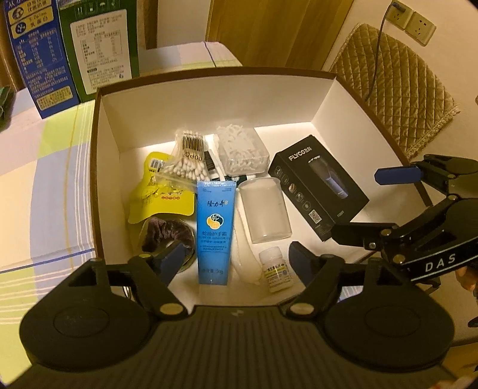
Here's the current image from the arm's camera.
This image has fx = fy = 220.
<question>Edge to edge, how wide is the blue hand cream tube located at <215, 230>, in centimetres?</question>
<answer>3.8 cm</answer>
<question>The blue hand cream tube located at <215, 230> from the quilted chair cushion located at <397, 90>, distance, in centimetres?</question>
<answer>63.3 cm</answer>
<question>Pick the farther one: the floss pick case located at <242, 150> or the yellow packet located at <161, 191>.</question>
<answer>the floss pick case</answer>
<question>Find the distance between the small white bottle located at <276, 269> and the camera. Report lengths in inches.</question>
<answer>8.9 in</answer>
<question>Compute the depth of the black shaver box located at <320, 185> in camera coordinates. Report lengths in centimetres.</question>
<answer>26.2 cm</answer>
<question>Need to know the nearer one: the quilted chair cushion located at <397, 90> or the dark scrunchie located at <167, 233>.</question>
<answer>the dark scrunchie</answer>
